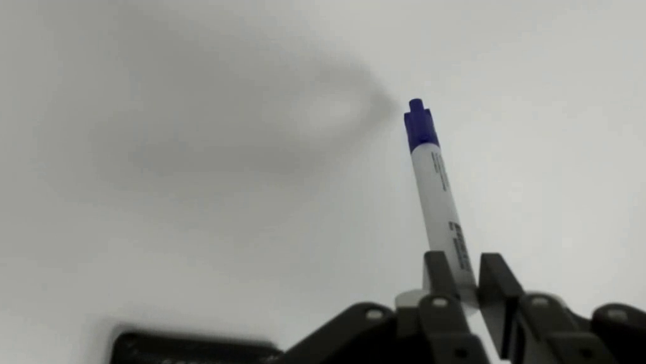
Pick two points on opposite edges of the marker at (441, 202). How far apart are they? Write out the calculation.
Real span ≈ 1.3 cm
Opposite edges: (422, 208), (453, 199)
Apparent span = √((453 − 422)² + (208 − 199)²) = 32 px
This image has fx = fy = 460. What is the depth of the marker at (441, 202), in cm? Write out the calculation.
Distance from the camera = focal length × real span ÷ apparent span = 460 × 1.3 ÷ 32 = 18.7 cm
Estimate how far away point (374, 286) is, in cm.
34.3
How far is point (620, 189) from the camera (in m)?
0.379
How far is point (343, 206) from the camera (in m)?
0.303
